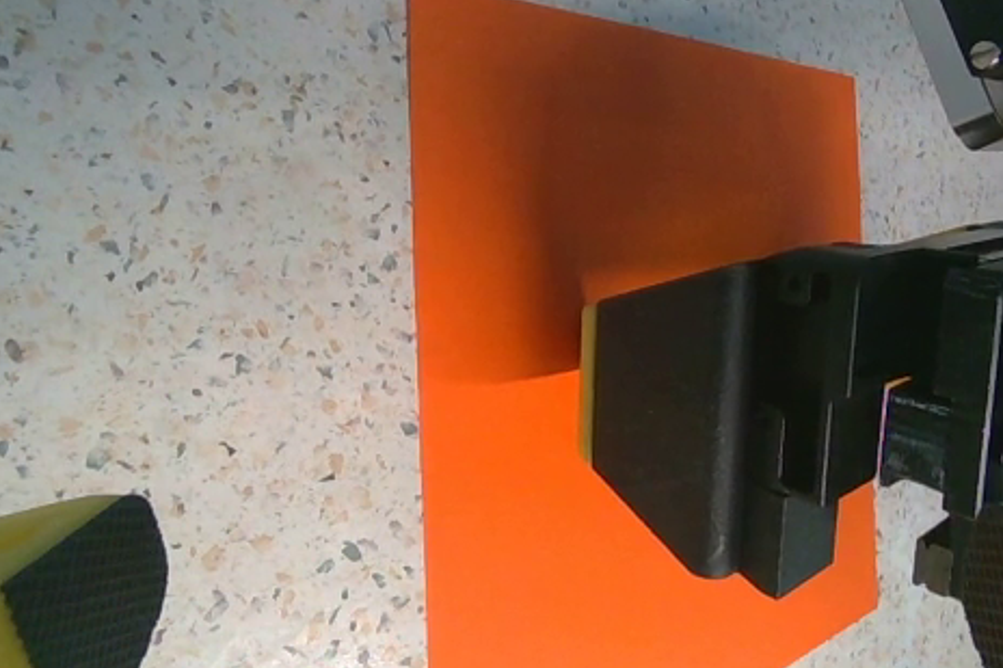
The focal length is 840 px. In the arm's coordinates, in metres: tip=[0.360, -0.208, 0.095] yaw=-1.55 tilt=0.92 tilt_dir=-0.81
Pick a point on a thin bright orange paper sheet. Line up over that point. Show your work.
Thin bright orange paper sheet: pixel (599, 158)
Going straight down, the gripper lands at: (243, 450)
Offset right in the image ≈ 0.092 m
Offset up in the image ≈ 0.065 m
Image right, in the arm's axes = (cos(yaw), sin(yaw)) = (cos(-1.55), sin(-1.55)) = (0.021, -1.000)
Image up, in the arm's axes = (-sin(yaw), cos(yaw)) = (1.000, 0.021)
Move = offset right × image right + offset up × image up = 0.092 × (0.021, -1.000) + 0.065 × (1.000, 0.021) = (0.067, -0.091) m
New position = tip + move = (0.360, -0.208) + (0.067, -0.091) = (0.427, -0.299) m
Length of the move = √(0.067² + (-0.091)²) = 0.113 m
Lined up before the move (within 0.02 m)? 0.113 ≥ 0.02, so no
